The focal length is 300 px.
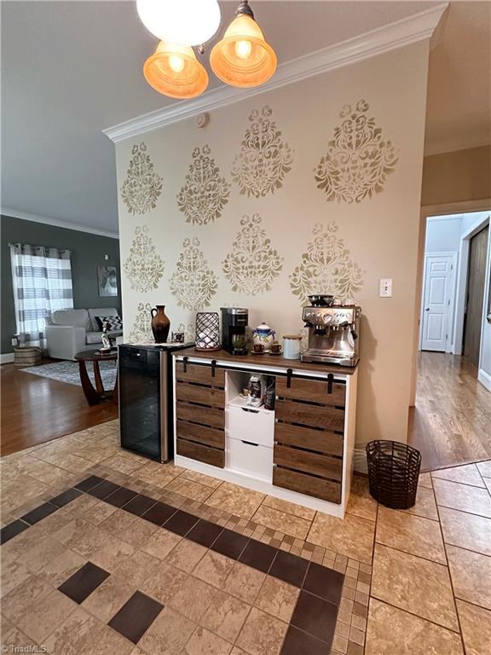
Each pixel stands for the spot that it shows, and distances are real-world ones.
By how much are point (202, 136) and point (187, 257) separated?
0.99 meters

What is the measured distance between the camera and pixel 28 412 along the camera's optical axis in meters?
3.21

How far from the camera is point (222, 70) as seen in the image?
1.28 m

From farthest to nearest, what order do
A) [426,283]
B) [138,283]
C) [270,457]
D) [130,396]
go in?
[426,283] > [138,283] > [130,396] > [270,457]

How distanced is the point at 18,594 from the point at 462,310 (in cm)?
718

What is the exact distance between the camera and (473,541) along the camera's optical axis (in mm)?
1546

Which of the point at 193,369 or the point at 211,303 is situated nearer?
the point at 193,369

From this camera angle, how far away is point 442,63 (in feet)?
6.70

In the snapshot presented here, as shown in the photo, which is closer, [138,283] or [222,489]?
[222,489]

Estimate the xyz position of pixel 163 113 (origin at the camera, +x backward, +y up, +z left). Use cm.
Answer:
(-257, 181, 70)

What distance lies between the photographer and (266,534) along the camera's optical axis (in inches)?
62.6

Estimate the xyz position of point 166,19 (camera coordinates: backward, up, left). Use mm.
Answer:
(-982, 995, 255)

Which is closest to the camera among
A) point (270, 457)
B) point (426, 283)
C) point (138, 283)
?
point (270, 457)

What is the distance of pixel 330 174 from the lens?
80.6 inches

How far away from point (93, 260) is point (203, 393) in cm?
615

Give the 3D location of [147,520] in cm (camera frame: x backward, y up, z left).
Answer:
(-168, -107, 54)

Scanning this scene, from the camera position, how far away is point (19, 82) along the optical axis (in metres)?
2.24

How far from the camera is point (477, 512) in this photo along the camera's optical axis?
69.2 inches

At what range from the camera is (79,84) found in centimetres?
227

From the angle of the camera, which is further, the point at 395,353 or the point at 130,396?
the point at 130,396

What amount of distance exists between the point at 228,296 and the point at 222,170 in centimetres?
100

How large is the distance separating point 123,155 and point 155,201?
645 mm

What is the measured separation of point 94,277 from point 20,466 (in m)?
5.56
